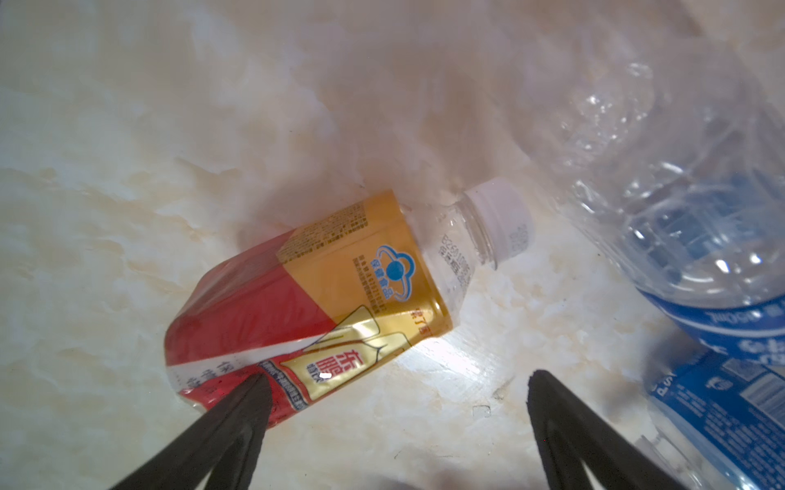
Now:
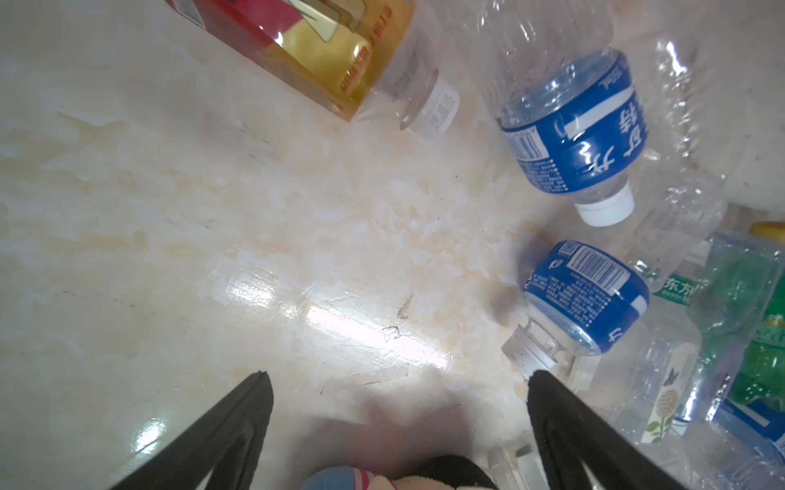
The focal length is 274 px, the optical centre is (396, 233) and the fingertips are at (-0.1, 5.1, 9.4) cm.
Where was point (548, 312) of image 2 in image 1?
[702, 445]
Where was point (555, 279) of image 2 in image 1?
[721, 408]
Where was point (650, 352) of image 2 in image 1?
out of view
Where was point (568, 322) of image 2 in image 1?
[737, 472]
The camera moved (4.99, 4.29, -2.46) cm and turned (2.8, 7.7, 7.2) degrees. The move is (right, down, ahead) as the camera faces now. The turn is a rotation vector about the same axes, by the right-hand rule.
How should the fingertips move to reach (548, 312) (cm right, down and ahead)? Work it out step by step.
Match in image 1: (702, 445)
Lens distortion: small
With the camera's turn undone = (702, 445) rotated by (-2.8, -7.7, -7.2) degrees = (659, 403)
Disparity in x = 659 - 548 = 111 px
Pixels from centre = 659 - 396 = 263 px
Depth = (focal length · move right - pixels from centre · move ahead) / disparity = (274 · 4.99 - 263 · (-2.46)) / 111 = (1367.26 - (-646.98)) / 111 = 2014.24 / 111 = 18.1 cm
Right of the camera ≈ 9.9 cm
Down from the camera ≈ 4.9 cm
From the fingertips = (right, down, depth) - fingertips = (9.9, 4.9, 18.1) - (-0.1, 5.1, 9.4) = (10.0, -0.2, 8.7) cm
If I closed now, would that point be between the fingertips? no
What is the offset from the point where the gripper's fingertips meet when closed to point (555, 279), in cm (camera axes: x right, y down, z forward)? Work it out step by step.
Match in image 1: (721, 408)
Lens distortion: small
With the camera's turn undone = (721, 408) rotated by (-2.8, -7.7, -7.2) degrees = (668, 366)
Disparity in x = 668 - 555 = 113 px
Pixels from centre = 668 - 396 = 272 px
Depth = (focal length · move right - pixels from centre · move ahead) / disparity = (274 · 4.99 - 272 · (-2.46)) / 113 = (1367.26 - (-669.12)) / 113 = 2036.38 / 113 = 18.0 cm
Right of the camera ≈ 10.4 cm
Down from the camera ≈ 2.8 cm
From the fingertips = (right, down, depth) - fingertips = (10.4, 2.8, 18.0) - (-0.1, 5.1, 9.4) = (10.5, -2.3, 8.6) cm
If I closed now, would that point be between the fingertips? no
